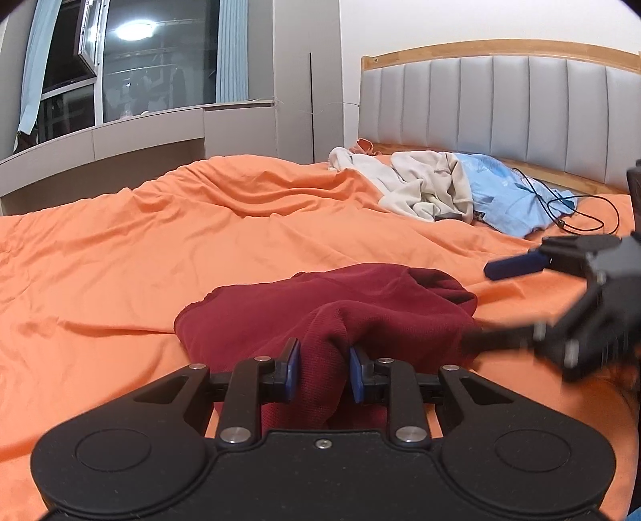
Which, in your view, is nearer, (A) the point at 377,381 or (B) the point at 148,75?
(A) the point at 377,381

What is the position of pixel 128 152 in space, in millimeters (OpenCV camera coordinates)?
(-1085, -685, 1294)

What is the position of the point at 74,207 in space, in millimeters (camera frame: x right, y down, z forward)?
(-864, -238, 744)

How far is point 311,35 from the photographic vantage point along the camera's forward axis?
1567 mm

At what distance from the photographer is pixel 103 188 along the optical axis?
4.507 ft

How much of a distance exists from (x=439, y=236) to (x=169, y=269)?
48.8 centimetres

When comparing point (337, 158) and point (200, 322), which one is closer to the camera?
point (200, 322)

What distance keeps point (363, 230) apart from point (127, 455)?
53.4 centimetres

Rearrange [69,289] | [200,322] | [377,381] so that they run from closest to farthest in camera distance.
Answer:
[377,381], [200,322], [69,289]

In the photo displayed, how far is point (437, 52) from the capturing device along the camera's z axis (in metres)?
1.020

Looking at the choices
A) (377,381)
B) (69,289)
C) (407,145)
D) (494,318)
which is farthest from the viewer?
(407,145)

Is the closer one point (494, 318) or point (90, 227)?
point (494, 318)

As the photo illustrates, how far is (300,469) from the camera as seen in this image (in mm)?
50

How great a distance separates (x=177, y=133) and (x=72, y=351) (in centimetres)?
153.7

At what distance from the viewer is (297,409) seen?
0.422 feet

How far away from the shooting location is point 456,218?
668 millimetres

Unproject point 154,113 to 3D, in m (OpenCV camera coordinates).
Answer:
(-0.947, -0.905, 1.290)

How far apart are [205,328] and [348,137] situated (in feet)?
6.756

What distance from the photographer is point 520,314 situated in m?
0.309

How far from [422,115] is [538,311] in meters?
1.159

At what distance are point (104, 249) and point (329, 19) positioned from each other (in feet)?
6.942

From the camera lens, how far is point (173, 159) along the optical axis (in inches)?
61.35

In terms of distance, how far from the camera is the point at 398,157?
907mm
